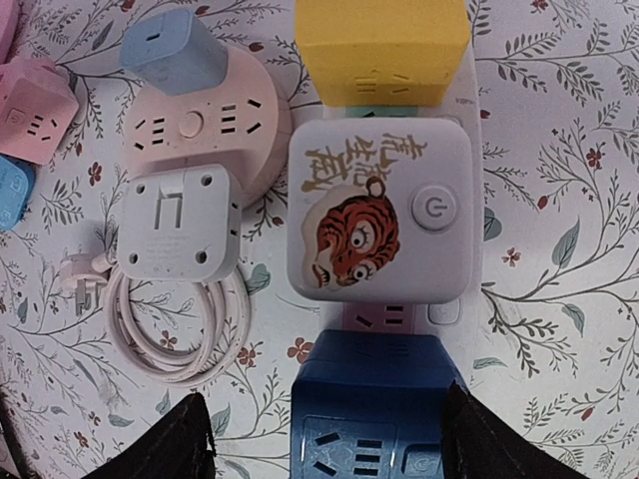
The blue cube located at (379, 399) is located 2 cm from the end effector's fingertips.
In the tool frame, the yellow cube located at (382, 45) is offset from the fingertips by 2 cm to the right, 10 cm up and 5 cm forward.
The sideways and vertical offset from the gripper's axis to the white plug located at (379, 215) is 2 cm to the right and 5 cm up.
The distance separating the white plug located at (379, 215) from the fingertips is 6 cm.
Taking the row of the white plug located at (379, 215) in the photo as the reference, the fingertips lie below it.
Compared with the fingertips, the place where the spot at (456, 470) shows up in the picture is lower.
